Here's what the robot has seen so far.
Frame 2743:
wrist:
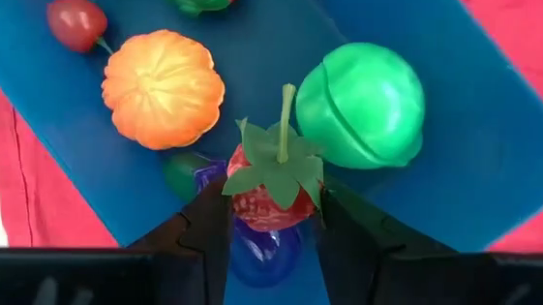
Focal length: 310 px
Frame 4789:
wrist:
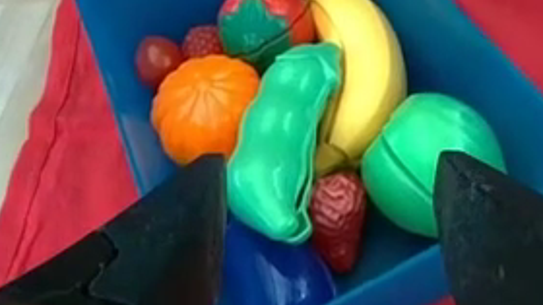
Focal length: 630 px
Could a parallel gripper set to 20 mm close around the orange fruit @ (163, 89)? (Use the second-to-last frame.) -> no
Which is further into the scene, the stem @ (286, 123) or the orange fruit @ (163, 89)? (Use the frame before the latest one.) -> The orange fruit, I'd say.
